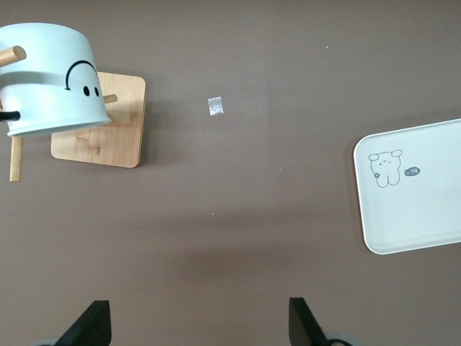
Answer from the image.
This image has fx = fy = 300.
Input: How deep is the tiny pale scrap located at [216, 106] relative to the fingertips, in the gripper's pointing direction? Roughly is fine.
Output: 386 millimetres
Input: How deep is the cup located at [46, 77] relative to the fingertips, in the gripper's pointing direction? Roughly is fine.
Output: 94 millimetres
Input: Does pointing the jaws straight at the cup located at [46, 77] require an upward or a downward shift in the gripper camera image?
Output: up
